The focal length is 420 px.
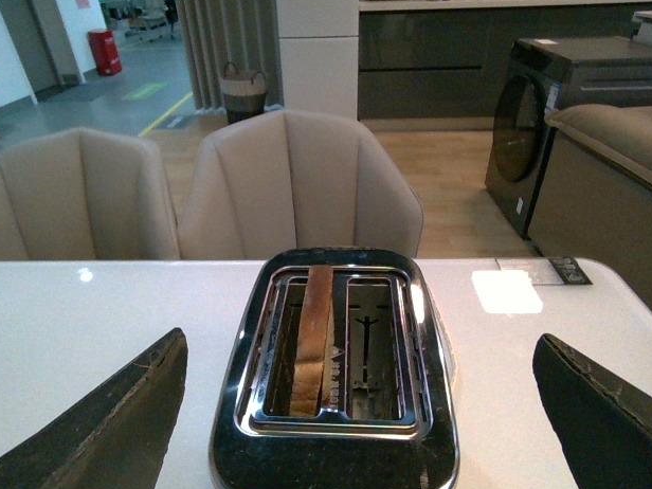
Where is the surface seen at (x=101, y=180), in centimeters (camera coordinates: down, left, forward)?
(-12.9, 45.3, 84.4)

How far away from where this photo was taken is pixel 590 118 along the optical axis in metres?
1.54

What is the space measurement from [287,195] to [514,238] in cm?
162.6

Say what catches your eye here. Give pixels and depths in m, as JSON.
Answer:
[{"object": "toaster", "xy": [333, 384], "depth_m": 0.272}]

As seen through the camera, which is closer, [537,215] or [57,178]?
[57,178]

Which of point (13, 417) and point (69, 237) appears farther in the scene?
point (69, 237)

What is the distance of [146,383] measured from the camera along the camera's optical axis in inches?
3.11

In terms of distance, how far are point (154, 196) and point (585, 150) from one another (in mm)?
1540

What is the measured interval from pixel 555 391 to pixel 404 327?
22.9 cm

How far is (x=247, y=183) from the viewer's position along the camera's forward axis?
86.1cm

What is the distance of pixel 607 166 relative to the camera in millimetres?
1460

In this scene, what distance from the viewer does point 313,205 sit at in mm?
914

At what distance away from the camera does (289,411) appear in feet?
0.94

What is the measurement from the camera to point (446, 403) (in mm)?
258

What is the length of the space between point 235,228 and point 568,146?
1.46 metres

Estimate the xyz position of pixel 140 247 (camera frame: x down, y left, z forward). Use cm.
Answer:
(0.5, 36.5, 82.4)

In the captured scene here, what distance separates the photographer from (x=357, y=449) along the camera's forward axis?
233 millimetres

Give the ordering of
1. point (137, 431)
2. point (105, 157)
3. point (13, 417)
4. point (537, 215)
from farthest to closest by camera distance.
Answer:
point (537, 215), point (105, 157), point (13, 417), point (137, 431)
